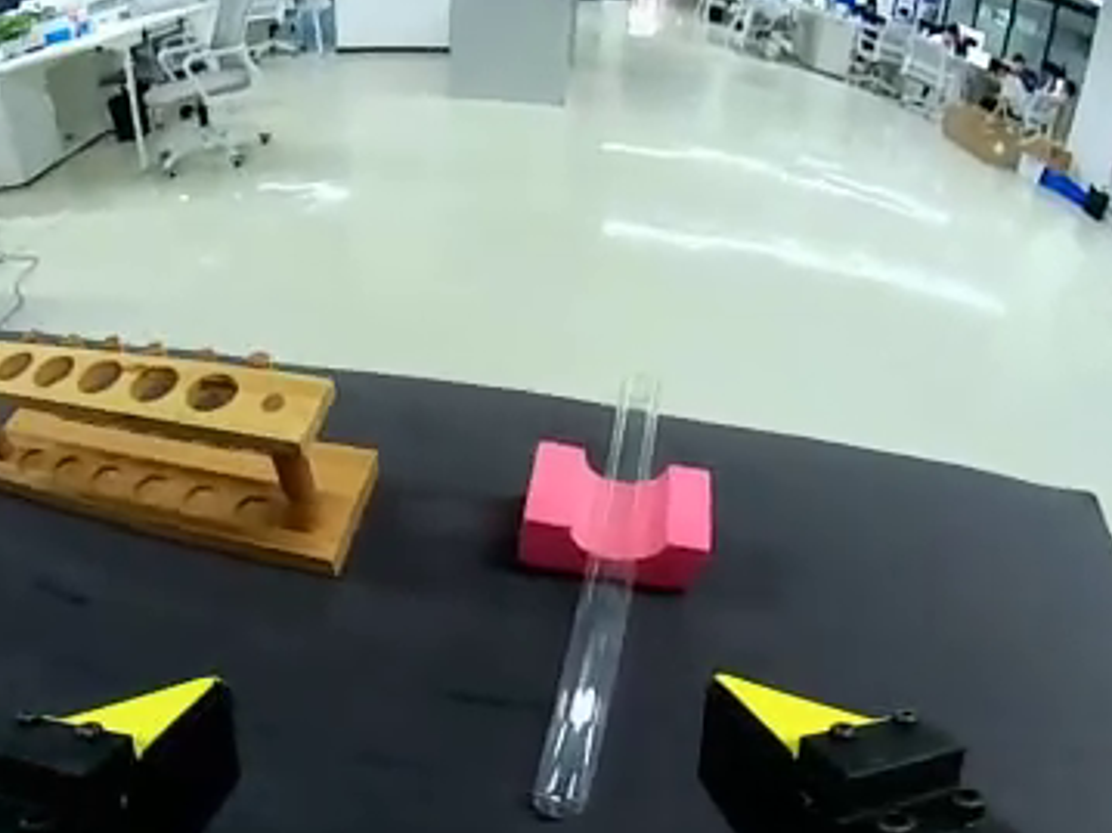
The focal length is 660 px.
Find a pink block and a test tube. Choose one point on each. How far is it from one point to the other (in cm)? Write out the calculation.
Pink block: pixel (661, 540), depth ~ 26.3 cm
Test tube: pixel (577, 726), depth ~ 23.6 cm
Gap across the image ~ 7.9 cm
Depth gap = 26.3 - 23.6 = 2.7 cm
Distance = sqrt(gap across the image**2 + depth gap**2) = sqrt(7.9**2 + 2.7**2) = 8.3 cm
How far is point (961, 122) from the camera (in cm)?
382.4
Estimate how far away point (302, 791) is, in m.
0.213
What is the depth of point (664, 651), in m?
0.261
